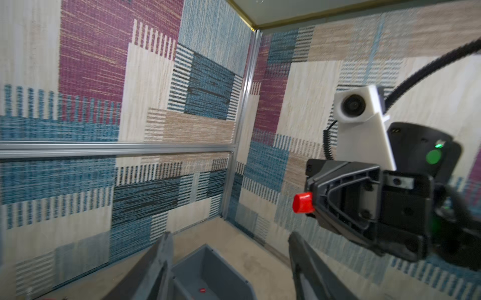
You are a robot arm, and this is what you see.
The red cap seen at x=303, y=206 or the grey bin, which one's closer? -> red cap
